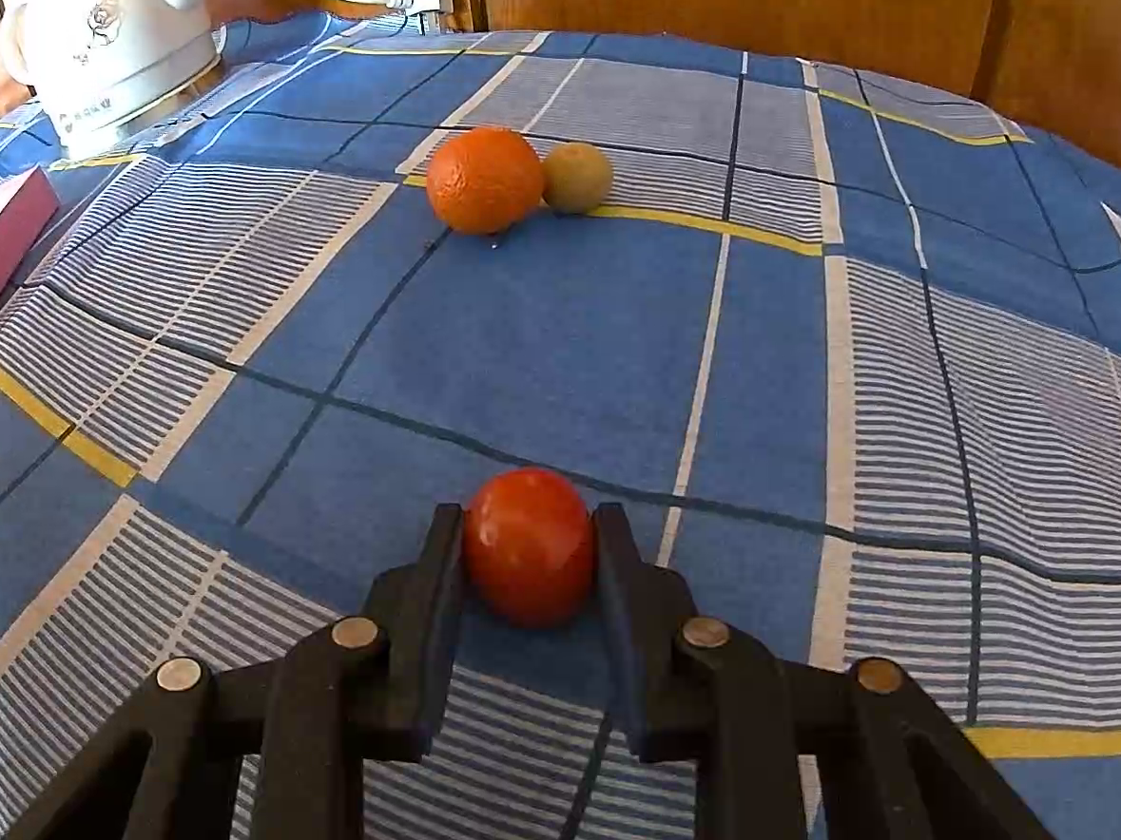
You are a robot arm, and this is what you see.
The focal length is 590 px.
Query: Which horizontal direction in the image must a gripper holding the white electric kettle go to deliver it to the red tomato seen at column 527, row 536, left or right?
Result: Right.
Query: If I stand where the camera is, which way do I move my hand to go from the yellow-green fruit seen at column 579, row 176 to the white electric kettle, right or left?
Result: Left.
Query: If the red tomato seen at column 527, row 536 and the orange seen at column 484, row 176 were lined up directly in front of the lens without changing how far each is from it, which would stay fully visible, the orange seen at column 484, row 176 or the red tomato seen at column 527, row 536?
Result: The red tomato.
